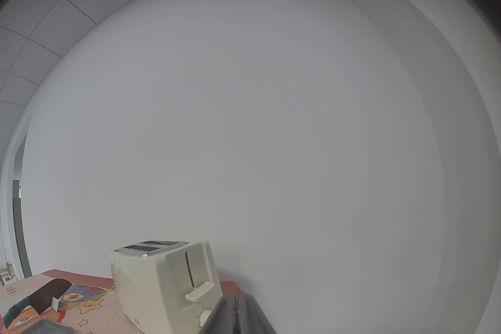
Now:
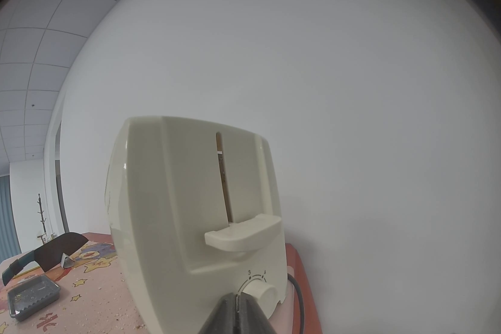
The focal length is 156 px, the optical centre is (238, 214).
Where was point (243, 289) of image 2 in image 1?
[200, 316]
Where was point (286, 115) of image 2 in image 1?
[226, 196]
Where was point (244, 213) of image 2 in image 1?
[199, 281]
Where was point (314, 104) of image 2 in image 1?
[245, 188]
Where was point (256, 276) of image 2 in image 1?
[206, 308]
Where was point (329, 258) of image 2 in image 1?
[261, 288]
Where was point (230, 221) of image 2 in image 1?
[193, 286]
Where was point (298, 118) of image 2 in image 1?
[234, 199]
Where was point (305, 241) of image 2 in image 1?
[243, 278]
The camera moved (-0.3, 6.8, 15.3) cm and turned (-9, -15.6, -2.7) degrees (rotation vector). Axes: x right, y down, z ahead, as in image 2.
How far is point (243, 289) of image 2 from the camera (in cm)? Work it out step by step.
In image 1: (200, 316)
Lens distortion: too large to triangulate
Estimated depth ≈ 9.9 cm
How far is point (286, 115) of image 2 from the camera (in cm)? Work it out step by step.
In image 1: (226, 196)
Lens distortion: too large to triangulate
Estimated depth ≈ 25.0 cm
